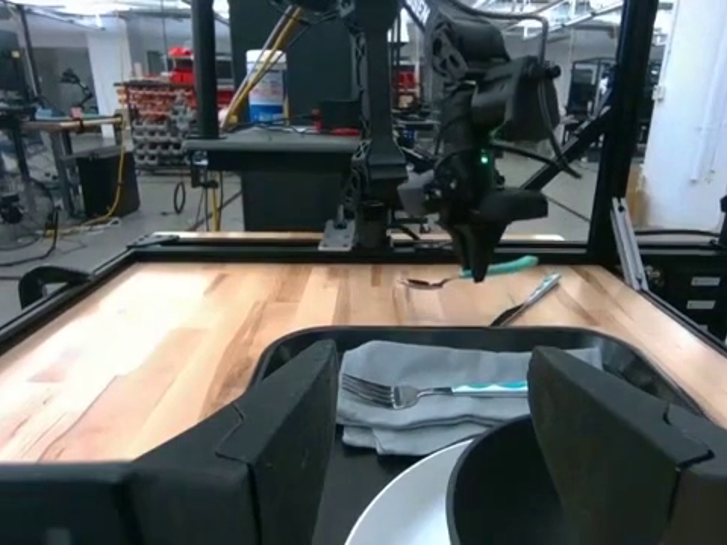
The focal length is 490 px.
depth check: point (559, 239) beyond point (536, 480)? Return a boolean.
true
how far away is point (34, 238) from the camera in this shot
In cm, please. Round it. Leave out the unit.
365
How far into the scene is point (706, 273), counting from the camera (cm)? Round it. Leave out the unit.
81
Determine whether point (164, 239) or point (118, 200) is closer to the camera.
point (164, 239)
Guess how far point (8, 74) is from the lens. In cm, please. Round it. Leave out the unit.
373
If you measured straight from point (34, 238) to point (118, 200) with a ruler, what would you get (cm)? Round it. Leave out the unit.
76
